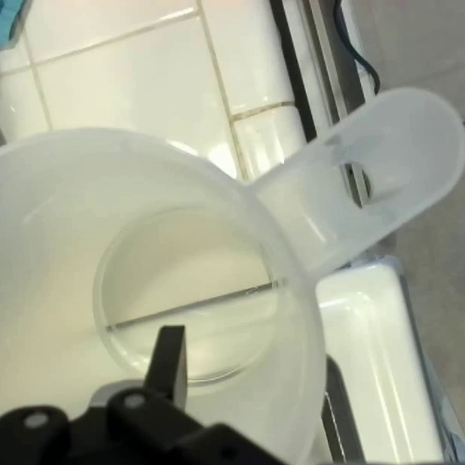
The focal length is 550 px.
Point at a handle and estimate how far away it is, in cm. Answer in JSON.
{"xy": [400, 136], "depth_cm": 13.9}
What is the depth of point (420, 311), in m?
1.253
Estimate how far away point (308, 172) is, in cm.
14.5
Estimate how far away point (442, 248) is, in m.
1.238
